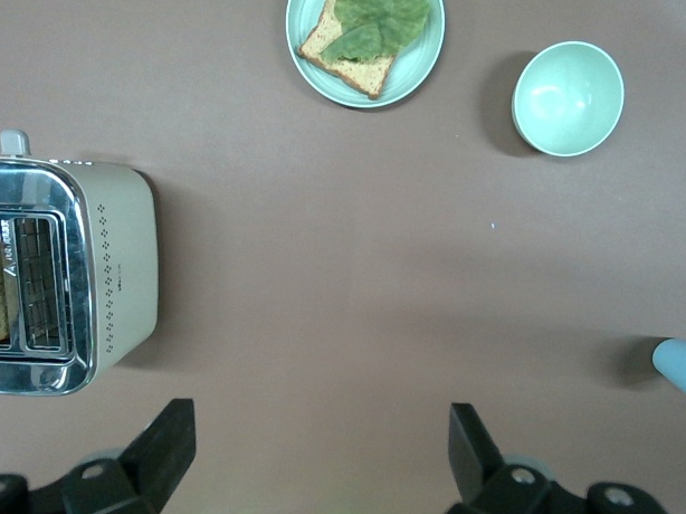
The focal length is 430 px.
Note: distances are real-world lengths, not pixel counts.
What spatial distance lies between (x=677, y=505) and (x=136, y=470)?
88.5 centimetres

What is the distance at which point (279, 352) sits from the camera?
643 millimetres

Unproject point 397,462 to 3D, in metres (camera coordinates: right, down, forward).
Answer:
(0.085, 0.322, 0.671)

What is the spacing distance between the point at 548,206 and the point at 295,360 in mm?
426

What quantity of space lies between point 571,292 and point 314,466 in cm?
47.2

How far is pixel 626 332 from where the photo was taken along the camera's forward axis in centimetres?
63.0

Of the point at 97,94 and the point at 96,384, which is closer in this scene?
the point at 97,94

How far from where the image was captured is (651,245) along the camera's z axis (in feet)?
1.996

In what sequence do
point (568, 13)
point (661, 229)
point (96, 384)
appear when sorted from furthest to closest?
point (96, 384)
point (661, 229)
point (568, 13)

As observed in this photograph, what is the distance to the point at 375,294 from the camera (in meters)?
0.626

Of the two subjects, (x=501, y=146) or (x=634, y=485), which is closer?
(x=501, y=146)

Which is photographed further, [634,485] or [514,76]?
[634,485]

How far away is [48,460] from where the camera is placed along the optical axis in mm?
678

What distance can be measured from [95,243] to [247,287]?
0.721ft

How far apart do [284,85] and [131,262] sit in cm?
29.9

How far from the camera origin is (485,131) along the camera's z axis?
58.6 centimetres

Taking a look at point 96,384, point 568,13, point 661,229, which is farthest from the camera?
point 96,384

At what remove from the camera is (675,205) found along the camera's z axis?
598 mm

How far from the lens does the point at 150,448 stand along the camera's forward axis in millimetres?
119

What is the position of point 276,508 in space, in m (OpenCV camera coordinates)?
(-0.107, 0.406, 0.688)

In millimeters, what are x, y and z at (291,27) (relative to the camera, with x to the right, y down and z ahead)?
(-65, -289, 547)

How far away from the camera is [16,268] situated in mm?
446

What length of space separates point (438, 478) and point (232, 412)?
0.339m
